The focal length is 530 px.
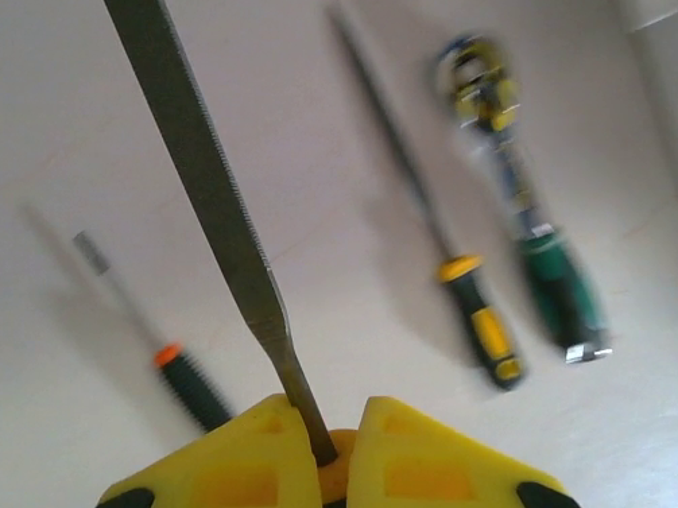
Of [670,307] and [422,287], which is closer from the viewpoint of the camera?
[422,287]

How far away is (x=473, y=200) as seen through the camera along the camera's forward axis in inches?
8.95

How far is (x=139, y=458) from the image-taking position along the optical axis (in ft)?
0.66

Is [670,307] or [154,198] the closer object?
[154,198]

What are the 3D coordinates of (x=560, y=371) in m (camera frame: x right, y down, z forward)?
(0.101, 0.054, 0.247)

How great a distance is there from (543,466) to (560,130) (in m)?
0.15

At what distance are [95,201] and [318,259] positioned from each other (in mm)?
85

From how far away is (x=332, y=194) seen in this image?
210 mm

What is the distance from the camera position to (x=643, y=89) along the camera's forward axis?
24.7 centimetres

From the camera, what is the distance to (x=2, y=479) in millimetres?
185

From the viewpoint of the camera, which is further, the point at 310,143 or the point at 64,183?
the point at 310,143

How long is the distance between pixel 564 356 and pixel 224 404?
0.502 ft

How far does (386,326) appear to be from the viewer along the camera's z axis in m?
0.22

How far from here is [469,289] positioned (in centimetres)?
21.8

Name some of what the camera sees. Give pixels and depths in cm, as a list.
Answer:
- ratchet (529,233): 22.2 cm
- screwdriver (185,382): 19.1 cm
- file (206,181): 7.2 cm

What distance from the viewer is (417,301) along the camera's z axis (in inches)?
8.81

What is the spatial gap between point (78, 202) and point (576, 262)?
0.20 m

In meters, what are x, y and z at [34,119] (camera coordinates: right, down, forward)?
(-0.106, -0.047, 0.178)
